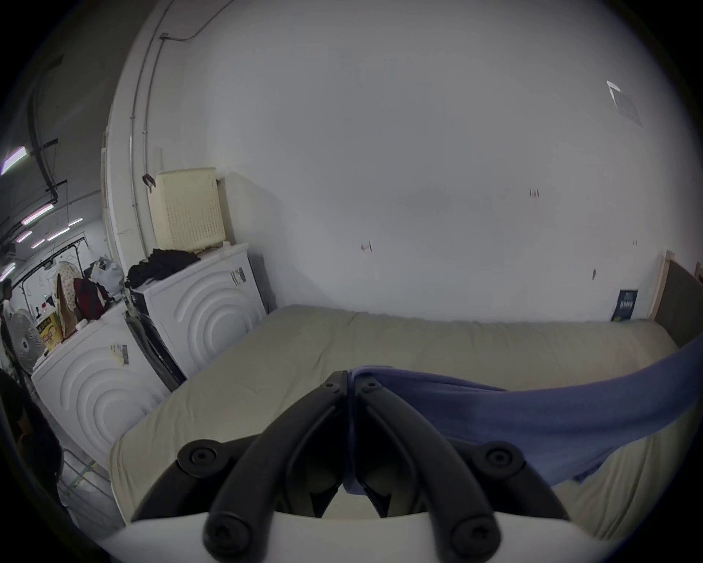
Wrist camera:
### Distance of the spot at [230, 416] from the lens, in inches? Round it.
15 inches

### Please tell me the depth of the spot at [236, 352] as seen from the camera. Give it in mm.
610 millimetres

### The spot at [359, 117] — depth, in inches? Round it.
24 inches

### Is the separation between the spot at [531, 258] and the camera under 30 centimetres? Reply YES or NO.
NO

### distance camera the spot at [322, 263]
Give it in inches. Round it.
37 inches

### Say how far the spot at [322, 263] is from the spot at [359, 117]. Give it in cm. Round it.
63 centimetres

